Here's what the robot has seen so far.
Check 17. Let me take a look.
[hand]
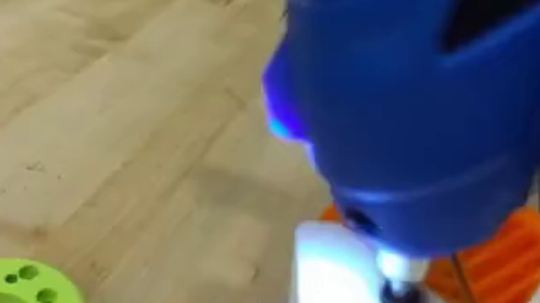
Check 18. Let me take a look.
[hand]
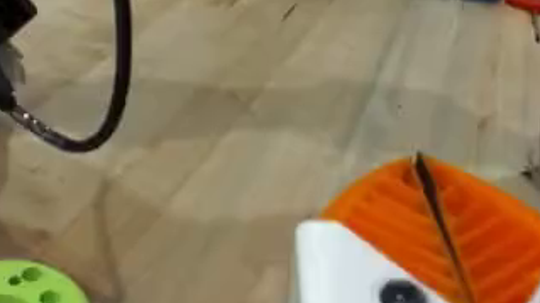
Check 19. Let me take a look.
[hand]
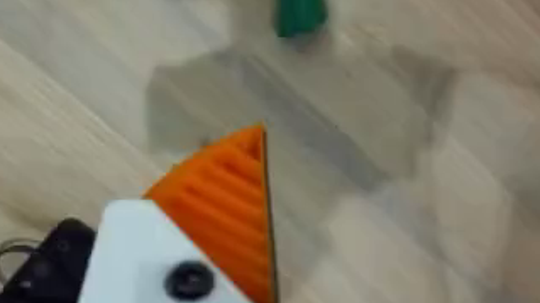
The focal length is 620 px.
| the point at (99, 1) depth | 367 mm. |
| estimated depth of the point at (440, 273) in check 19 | 431 mm. |
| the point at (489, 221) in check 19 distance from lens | 428 mm. |
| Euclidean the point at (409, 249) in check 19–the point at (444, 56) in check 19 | 133 mm. |
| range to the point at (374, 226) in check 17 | 134 mm. |
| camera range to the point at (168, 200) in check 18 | 414 mm. |
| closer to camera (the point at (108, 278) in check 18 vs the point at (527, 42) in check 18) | The point at (108, 278) in check 18. |
